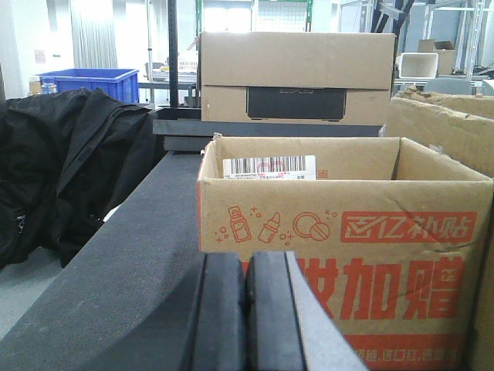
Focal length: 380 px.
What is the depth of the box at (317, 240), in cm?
26.4
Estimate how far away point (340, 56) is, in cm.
90.9
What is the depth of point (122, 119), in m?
1.151
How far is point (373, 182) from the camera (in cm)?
25.0
